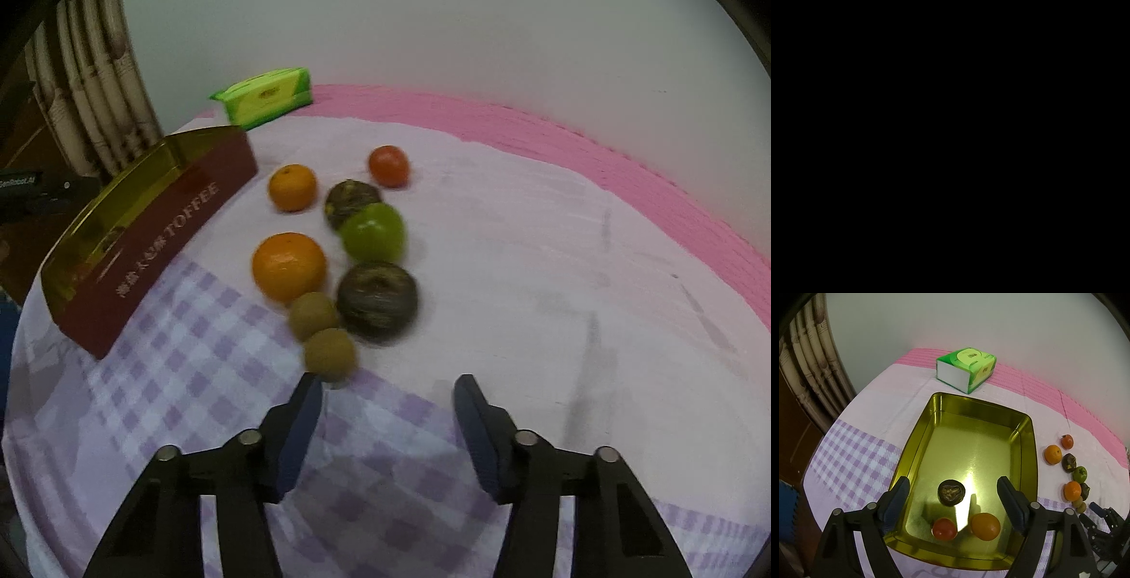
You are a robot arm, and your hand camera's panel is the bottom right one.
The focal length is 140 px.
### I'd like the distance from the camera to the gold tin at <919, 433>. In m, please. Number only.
0.199

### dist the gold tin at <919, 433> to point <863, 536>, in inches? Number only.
6.5

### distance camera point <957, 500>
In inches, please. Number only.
6.4

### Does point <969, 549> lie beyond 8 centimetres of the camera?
Yep.

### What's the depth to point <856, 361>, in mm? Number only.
561

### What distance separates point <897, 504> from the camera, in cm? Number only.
8.4

